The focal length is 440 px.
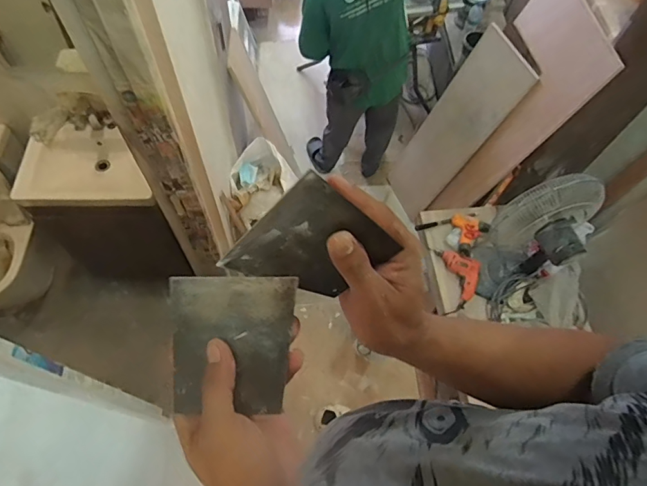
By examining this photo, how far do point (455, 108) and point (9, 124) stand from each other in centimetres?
206.6

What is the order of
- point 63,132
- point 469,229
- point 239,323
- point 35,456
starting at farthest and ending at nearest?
point 469,229, point 63,132, point 35,456, point 239,323

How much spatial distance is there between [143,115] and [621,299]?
2.04 meters

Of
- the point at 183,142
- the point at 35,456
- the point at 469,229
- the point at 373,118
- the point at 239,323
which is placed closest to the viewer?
the point at 239,323

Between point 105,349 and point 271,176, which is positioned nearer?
point 271,176

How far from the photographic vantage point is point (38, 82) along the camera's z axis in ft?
5.64

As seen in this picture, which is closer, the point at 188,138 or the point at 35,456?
the point at 35,456

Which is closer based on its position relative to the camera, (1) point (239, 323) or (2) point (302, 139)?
(1) point (239, 323)

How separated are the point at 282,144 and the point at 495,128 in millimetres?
1054

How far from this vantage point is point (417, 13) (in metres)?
2.26

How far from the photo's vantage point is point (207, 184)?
144.2 cm

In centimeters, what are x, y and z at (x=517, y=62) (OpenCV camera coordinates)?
(83.4, -77.6, 188.4)

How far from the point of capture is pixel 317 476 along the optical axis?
0.41 meters

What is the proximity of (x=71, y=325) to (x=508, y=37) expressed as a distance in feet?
8.34

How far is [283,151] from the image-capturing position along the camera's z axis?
2.22 metres

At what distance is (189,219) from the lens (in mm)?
1567

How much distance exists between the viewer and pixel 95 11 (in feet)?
2.81

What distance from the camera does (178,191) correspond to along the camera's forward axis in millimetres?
1397

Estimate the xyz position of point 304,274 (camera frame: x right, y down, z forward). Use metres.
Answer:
(-0.015, 0.024, 0.333)

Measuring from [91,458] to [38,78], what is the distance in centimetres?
166.4

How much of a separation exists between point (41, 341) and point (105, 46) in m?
1.86

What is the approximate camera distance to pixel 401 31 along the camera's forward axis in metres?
1.84

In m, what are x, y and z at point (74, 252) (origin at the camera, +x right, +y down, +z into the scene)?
(-1.251, 0.046, 2.169)
